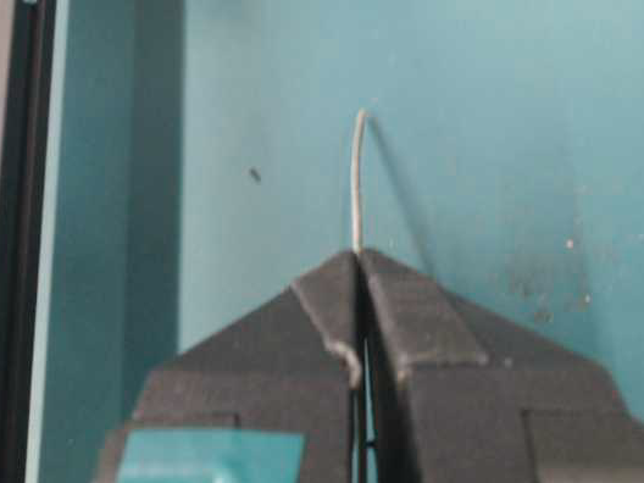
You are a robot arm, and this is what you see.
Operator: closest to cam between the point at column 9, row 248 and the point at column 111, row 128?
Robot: point at column 9, row 248
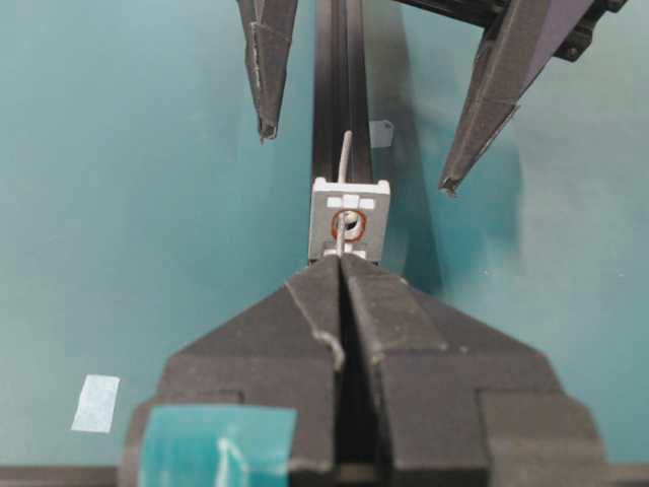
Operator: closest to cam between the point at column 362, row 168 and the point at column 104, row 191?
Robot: point at column 362, row 168
